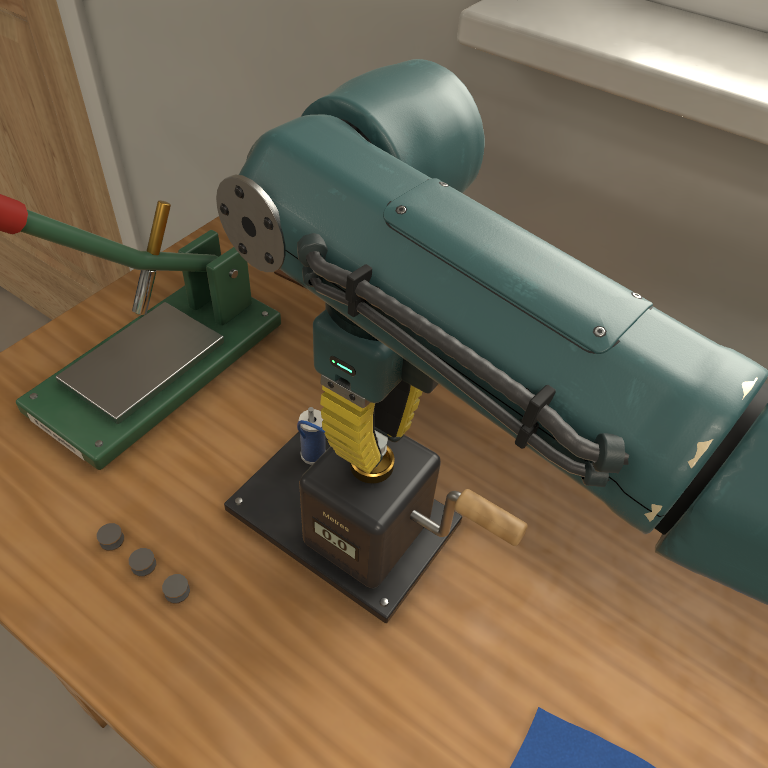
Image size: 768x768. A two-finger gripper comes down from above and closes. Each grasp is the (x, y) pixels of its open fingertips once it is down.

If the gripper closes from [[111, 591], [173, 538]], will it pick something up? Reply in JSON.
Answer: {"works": true}

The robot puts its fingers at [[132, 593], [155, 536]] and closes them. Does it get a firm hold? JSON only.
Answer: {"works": true}

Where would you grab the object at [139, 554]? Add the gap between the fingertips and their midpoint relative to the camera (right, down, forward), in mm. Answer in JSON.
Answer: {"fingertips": [[118, 575], [167, 552]], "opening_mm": 42, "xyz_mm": [-204, 152, 588]}

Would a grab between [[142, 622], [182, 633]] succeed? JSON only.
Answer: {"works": false, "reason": "misses"}

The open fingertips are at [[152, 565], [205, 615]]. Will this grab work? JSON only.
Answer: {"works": false, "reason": "blocked"}

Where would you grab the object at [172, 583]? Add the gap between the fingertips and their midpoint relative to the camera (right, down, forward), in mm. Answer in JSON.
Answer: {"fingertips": [[151, 601], [201, 580]], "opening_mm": 42, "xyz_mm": [-171, 171, 574]}

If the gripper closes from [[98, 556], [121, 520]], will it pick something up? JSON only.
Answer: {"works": true}

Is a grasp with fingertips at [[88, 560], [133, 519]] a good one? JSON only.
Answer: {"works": true}

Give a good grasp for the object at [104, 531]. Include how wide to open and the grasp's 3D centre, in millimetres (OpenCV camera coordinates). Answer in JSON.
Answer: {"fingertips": [[87, 550], [134, 527]], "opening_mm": 42, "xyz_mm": [-237, 134, 602]}

